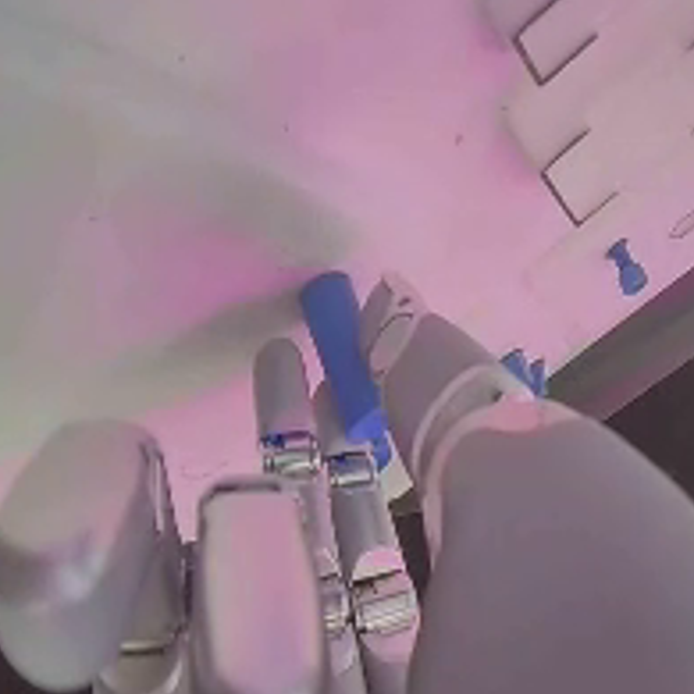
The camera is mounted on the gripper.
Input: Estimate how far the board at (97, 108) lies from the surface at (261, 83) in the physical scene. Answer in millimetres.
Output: 33
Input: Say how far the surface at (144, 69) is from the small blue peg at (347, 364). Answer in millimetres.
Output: 78
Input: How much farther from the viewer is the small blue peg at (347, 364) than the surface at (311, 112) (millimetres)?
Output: 24
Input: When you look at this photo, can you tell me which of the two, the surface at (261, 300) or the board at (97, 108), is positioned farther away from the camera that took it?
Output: surface at (261, 300)
